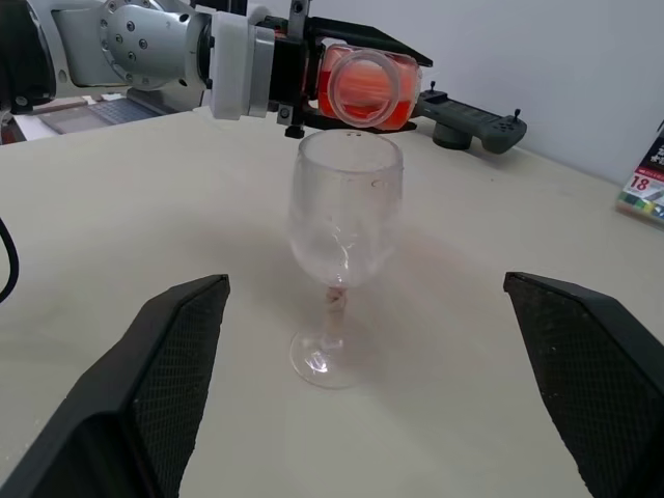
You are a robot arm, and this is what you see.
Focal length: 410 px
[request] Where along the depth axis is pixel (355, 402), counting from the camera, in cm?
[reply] That's 28.7cm.
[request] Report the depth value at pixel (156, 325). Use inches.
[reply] That's 2.8in.
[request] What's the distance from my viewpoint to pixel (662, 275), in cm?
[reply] That's 43.8cm.
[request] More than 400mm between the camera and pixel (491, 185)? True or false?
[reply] true
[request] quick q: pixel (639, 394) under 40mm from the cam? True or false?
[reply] false
